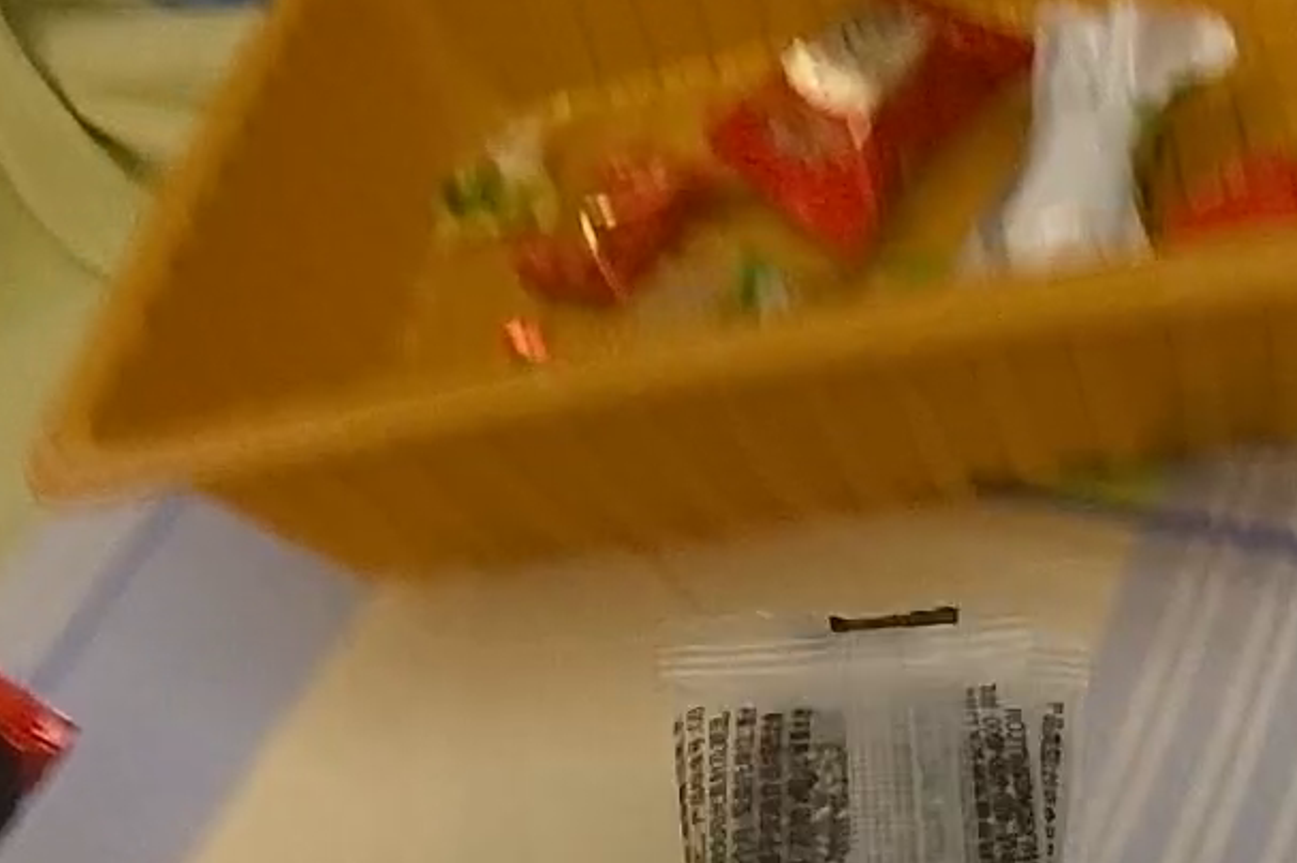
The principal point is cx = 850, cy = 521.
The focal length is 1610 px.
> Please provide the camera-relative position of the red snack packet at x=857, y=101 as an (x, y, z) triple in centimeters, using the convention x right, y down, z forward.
(-0.3, -9.1, 32.8)
